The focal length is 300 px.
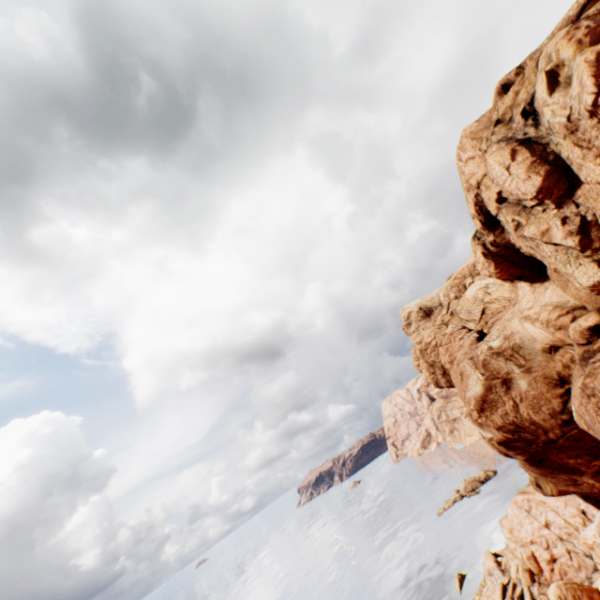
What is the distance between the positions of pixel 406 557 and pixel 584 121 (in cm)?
8000

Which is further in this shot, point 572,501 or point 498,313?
point 572,501

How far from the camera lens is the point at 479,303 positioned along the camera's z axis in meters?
60.5

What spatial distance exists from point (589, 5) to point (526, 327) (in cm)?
1895

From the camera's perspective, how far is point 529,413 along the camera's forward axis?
22.3 meters

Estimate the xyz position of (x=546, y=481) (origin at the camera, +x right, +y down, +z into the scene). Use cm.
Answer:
(2146, 1582, 2616)

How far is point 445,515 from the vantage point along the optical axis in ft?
225

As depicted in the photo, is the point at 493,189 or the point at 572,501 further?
the point at 572,501

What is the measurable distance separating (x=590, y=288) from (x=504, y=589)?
124 feet

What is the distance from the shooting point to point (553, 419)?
2138 centimetres

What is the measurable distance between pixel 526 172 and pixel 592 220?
3380mm

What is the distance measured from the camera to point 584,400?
1694 cm

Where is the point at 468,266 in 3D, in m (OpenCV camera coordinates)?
(37.02, -7.32, 66.00)

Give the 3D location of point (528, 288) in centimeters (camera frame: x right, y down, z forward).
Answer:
(1566, -80, 2058)

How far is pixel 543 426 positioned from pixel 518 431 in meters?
1.83

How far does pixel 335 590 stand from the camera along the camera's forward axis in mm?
69750

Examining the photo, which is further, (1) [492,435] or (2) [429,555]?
(2) [429,555]

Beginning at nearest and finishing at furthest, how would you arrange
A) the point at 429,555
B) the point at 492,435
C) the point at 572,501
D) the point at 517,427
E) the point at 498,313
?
the point at 517,427
the point at 492,435
the point at 498,313
the point at 572,501
the point at 429,555

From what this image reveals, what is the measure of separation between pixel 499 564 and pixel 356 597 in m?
40.1

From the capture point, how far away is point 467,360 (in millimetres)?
26250

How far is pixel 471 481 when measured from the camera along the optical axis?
71375 mm

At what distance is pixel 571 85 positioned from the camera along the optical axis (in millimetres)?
12562

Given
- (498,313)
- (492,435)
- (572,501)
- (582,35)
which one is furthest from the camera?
(572,501)
